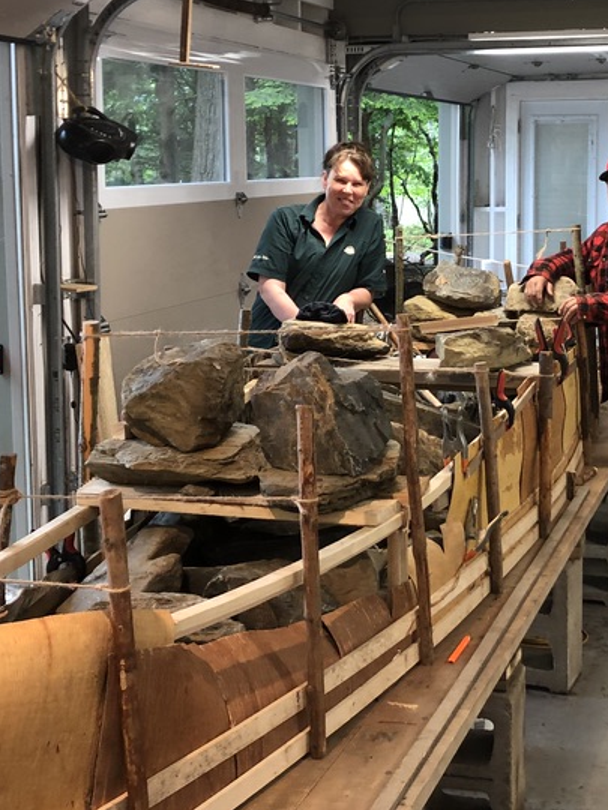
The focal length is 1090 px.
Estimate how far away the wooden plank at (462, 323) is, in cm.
395.7
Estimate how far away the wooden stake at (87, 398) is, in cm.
286.7
